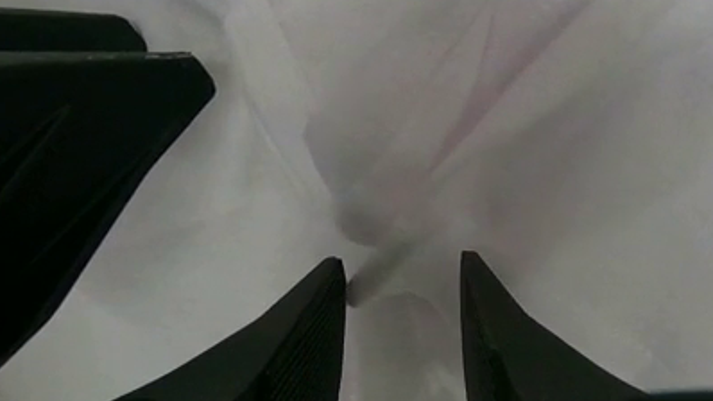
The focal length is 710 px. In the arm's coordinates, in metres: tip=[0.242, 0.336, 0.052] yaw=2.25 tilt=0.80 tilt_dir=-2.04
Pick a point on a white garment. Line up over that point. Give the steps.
White garment: pixel (618, 20)
Going straight down, the gripper lands at: (447, 242)
Error right in the picture: about 0.040 m
Error up in the picture: about 0.051 m
Picture right, in the arm's axes = (cos(yaw), sin(yaw)) = (cos(2.25), sin(2.25)) = (-0.628, 0.778)
Picture up, in the arm's axes = (-sin(yaw), cos(yaw)) = (-0.778, -0.628)
Move = error right * picture right + error up * picture up = 0.040 * (-0.628, 0.778) + 0.051 * (-0.778, -0.628) = (-0.065, -0.001) m
Target = tip + move = (0.242, 0.336) + (-0.065, -0.001) = (0.177, 0.335) m
Distance to move = sqrt((-0.065)^2 + (-0.001)^2) = 0.065 m
Lined up before the move (within 0.02 m)? 0.065 >= 0.02, so no
